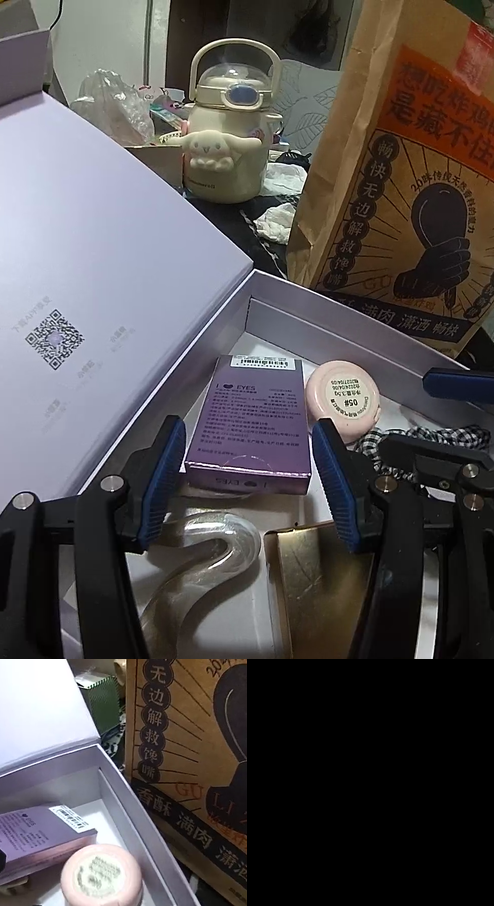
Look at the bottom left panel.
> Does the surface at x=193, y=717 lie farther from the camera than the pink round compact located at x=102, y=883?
No
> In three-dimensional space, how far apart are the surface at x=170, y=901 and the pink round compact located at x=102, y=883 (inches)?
1.6 in
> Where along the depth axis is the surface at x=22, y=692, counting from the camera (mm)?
189 mm
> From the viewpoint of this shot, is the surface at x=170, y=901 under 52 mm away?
No
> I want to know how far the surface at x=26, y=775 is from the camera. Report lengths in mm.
176 mm
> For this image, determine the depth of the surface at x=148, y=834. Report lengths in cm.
13.8 cm
